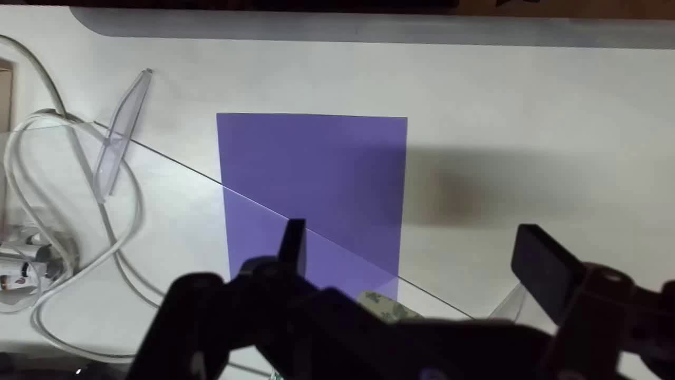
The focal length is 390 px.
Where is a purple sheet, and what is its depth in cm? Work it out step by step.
Pixel: (315, 165)
Opposite edges: (225, 201), (402, 207)
Span in pixels = √((402 - 225)² + (207 - 201)²) = 177 px
Real span ≈ 26.3 cm
Distance = focal length × real span / span in pixels = 390 × 26.3 / 177 = 57.9 cm
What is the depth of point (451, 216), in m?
0.575
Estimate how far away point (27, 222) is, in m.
0.594
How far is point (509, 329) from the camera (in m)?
0.095
